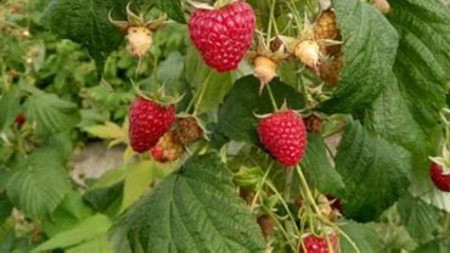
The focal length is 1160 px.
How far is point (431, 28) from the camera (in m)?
0.422
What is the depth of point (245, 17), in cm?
36.7
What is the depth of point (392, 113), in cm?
42.2
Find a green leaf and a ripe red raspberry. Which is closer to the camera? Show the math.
Green leaf: at (416, 40), depth ≈ 42.4 cm
Ripe red raspberry: at (223, 34), depth ≈ 36.2 cm
Compare the depths: 36.2 < 42.4
Closer: ripe red raspberry
